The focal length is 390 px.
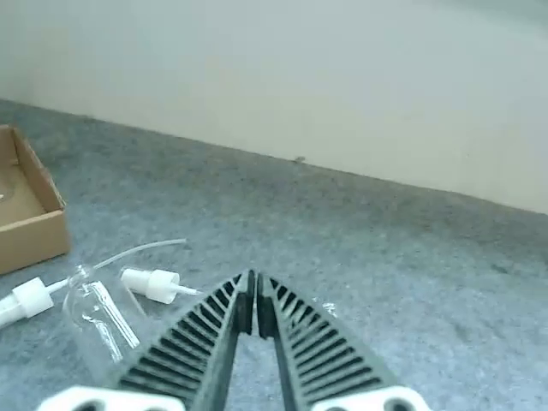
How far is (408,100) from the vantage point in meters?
0.431

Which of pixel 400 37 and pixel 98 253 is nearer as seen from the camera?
pixel 98 253

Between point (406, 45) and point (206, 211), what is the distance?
0.265 m

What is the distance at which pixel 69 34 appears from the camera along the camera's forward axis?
0.433 metres

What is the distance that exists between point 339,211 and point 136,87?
0.919 ft

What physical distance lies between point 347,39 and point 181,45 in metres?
0.180

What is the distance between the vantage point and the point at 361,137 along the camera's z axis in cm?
46.2

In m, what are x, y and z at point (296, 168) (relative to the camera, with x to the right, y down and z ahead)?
(0.015, -0.047, 0.476)

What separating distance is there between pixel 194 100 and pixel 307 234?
21.6 cm

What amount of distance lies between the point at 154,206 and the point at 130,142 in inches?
5.04

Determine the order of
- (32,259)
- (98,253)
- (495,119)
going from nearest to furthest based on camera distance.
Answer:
(32,259), (98,253), (495,119)

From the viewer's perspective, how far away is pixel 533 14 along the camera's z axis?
36.9 centimetres

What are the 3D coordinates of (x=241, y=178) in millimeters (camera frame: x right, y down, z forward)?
(-48, -31, 438)

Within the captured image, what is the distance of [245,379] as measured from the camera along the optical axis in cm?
25.1

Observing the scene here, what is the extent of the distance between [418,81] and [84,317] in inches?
15.12

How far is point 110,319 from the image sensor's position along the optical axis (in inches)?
10.60

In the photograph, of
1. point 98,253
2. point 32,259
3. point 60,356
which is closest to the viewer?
point 60,356

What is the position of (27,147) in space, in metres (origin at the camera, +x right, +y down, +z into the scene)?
(-0.229, -0.052, 0.345)

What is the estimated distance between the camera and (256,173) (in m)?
0.452

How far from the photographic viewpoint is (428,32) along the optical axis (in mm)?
390

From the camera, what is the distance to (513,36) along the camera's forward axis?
382mm

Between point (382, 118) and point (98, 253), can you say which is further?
point (382, 118)

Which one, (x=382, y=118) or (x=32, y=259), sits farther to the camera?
(x=382, y=118)
